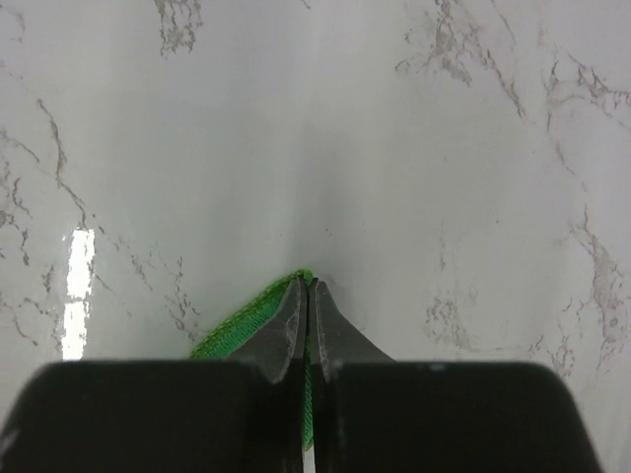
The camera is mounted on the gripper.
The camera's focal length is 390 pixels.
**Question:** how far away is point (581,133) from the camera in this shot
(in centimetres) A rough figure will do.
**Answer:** approx. 17 centimetres

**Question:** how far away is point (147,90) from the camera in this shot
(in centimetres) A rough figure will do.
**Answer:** approx. 14 centimetres

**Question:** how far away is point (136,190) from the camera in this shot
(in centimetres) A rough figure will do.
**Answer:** approx. 14 centimetres

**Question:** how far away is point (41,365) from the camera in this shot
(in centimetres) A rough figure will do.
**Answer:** approx. 14 centimetres

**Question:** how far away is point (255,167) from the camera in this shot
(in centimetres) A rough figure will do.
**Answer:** approx. 15 centimetres

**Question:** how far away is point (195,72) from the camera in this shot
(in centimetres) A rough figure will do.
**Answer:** approx. 14 centimetres

